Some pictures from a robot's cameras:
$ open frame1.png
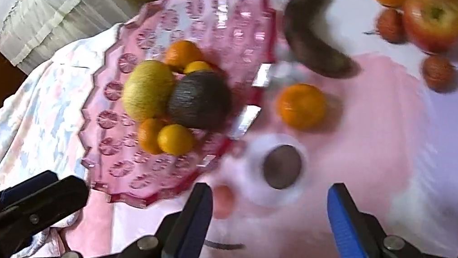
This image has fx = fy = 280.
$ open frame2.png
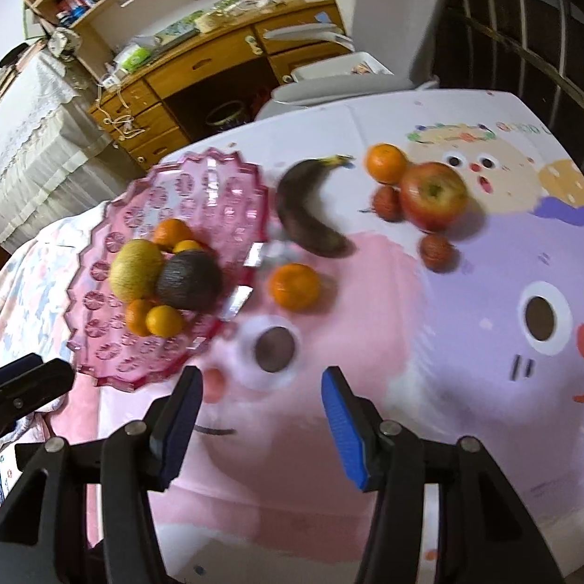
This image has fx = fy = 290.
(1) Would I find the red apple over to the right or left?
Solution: right
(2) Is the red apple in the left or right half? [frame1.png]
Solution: right
